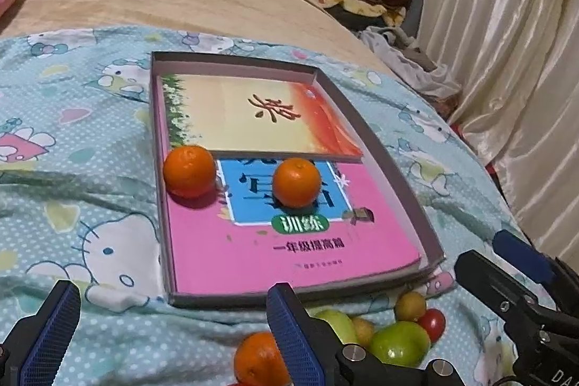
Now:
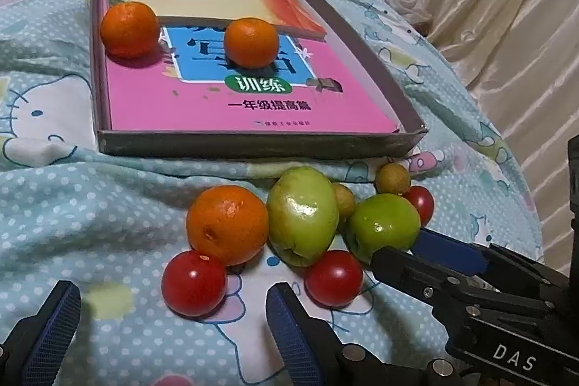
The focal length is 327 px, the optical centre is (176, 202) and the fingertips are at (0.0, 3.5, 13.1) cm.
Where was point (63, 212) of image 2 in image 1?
[140, 356]
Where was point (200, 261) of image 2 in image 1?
out of view
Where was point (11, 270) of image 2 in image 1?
out of view
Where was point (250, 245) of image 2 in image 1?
[283, 378]
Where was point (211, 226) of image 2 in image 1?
[254, 367]
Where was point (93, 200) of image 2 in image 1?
[166, 350]
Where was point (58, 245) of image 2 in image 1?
[136, 381]
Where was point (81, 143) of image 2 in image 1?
[150, 288]
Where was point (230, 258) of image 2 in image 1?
out of view
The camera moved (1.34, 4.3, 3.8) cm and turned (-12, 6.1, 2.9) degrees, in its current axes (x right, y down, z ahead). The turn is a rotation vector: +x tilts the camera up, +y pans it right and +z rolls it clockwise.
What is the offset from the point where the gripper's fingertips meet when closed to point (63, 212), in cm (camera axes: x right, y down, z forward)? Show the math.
Same point in image 1: (140, 356)
Lens distortion: too large to triangulate
Depth by eye ≈ 12.6 cm
Right of the camera = (x − centre x) × depth ÷ focal length = (63 − 176) × 12.6 ÷ 327 = -4.4 cm
Down from the camera = (y − centre y) × depth ÷ focal length = (212 − 202) × 12.6 ÷ 327 = 0.4 cm
Offset = (right, down, depth) − fingertips = (-4.4, 0.4, 12.6) − (0.0, 3.5, 13.1) = (-4.4, -3.1, -0.5) cm
If I closed now, would that point be between the fingertips? no
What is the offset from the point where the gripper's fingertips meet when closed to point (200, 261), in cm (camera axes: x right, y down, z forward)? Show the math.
Same point in image 1: out of view, so can't triangulate
Depth by eye ≈ 13.5 cm
Right of the camera = (x − centre x) × depth ÷ focal length = (200 − 176) × 13.5 ÷ 327 = 1.0 cm
Down from the camera = (y − centre y) × depth ÷ focal length = (261 − 202) × 13.5 ÷ 327 = 2.4 cm
Offset = (right, down, depth) − fingertips = (1.0, 2.4, 13.5) − (0.0, 3.5, 13.1) = (1.0, -1.1, 0.4) cm
If I closed now, would that point be between the fingertips? maybe
